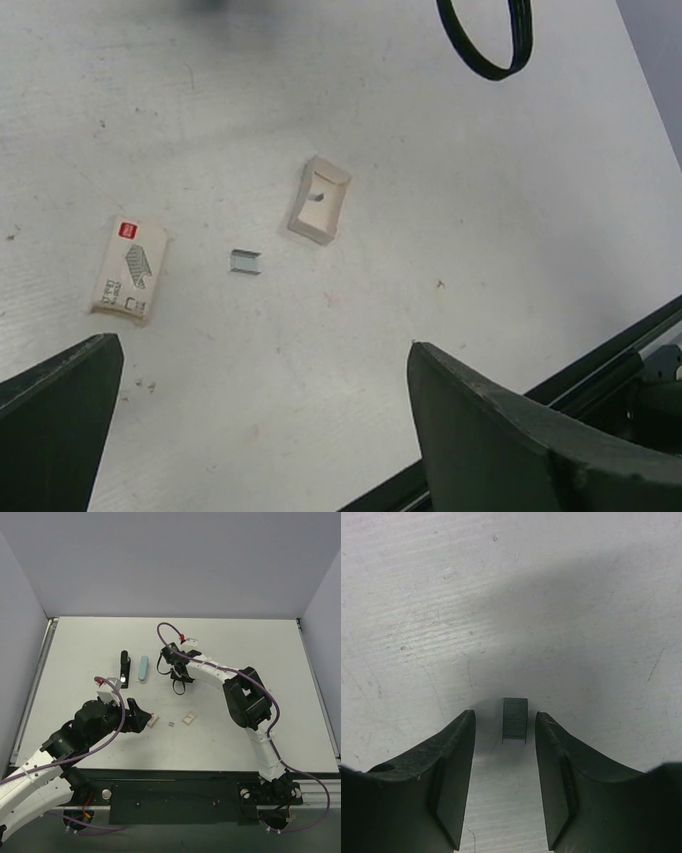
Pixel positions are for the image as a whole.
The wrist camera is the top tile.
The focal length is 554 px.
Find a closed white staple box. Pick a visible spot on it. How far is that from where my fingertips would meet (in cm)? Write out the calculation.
Where the fingertips would meet: pixel (262, 352), depth ≈ 14.9 cm
Closed white staple box: pixel (130, 268), depth ≈ 29.3 cm
Forward = object depth − fingertip depth = 29.3 − 14.9 = 14.4 cm
Right of the fingertips ≈ -7.4 cm
Down from the fingertips ≈ -2.8 cm
Total distance = √(forward² + right² + down²) = √(14.4² + (-7.4)² + (-2.8)²) = 16.4 cm
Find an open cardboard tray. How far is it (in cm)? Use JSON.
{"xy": [319, 202], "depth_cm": 37.8}
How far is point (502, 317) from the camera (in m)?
0.443
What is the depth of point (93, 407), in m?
0.129
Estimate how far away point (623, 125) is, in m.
0.586
